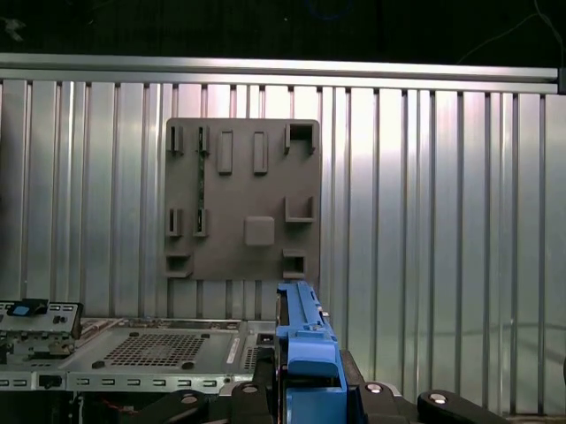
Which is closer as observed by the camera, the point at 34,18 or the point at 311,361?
the point at 311,361

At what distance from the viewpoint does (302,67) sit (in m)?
0.483

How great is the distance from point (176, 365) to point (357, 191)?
311 millimetres

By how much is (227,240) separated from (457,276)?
1.057ft

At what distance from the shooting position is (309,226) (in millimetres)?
470

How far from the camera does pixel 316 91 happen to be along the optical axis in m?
0.486

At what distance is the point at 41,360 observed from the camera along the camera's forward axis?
12.65 inches

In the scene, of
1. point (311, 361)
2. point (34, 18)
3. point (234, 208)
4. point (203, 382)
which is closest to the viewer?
point (311, 361)

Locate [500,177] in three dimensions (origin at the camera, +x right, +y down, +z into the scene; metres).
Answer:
(0.306, -0.055, 0.490)

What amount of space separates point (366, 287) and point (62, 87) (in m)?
0.499

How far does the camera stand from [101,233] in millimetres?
473

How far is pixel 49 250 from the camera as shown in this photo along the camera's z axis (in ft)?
1.543

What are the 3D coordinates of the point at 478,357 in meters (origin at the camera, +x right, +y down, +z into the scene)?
(0.273, 0.198, 0.485)

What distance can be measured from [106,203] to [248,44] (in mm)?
1044

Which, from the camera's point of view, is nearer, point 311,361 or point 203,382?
point 311,361

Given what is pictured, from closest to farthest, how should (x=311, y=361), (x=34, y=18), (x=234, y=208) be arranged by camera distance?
(x=311, y=361), (x=234, y=208), (x=34, y=18)

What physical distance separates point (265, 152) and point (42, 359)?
0.329 meters

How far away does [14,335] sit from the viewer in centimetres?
34.4

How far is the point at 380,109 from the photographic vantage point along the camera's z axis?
0.486 m

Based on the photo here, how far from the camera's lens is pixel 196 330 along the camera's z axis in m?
0.415

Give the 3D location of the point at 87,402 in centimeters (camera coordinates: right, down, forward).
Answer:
(-22.1, 20.9, 38.9)

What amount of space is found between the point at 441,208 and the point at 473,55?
1159mm

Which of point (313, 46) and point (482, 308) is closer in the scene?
point (482, 308)
